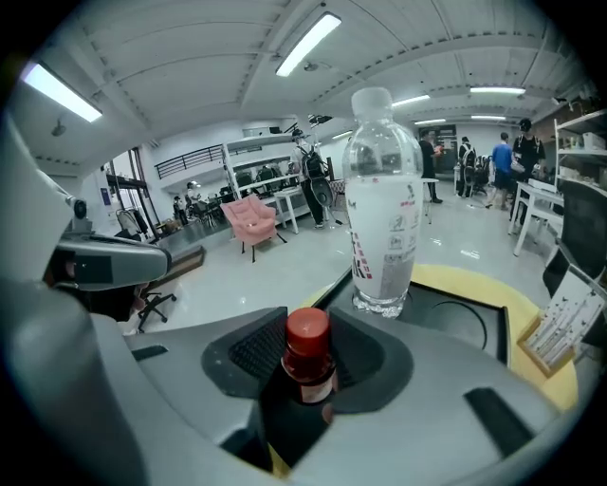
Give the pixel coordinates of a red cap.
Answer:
(308, 354)

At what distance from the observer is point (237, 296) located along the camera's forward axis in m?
1.458

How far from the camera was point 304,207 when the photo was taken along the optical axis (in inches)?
137.46

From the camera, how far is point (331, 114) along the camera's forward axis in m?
3.556

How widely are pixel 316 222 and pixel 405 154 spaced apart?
98.94 inches

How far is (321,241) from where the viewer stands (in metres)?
2.176

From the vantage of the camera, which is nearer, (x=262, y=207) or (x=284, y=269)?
(x=284, y=269)

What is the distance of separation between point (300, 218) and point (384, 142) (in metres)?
3.325

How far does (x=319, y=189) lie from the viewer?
7.138 feet

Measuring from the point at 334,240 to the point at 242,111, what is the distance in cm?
355.9

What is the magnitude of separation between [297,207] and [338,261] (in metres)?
2.201

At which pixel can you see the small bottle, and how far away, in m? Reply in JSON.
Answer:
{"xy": [383, 223], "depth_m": 0.094}

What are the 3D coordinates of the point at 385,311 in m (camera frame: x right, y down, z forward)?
(0.089, 0.081, 0.136)

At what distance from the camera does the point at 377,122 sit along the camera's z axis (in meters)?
0.080

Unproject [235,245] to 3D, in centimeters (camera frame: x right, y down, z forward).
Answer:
(-145.3, 14.0, 279.7)

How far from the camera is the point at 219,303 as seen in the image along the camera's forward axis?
4.578 ft

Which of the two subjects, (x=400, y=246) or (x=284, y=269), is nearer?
(x=400, y=246)

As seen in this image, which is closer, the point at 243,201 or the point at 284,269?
the point at 284,269

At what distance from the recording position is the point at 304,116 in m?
3.185
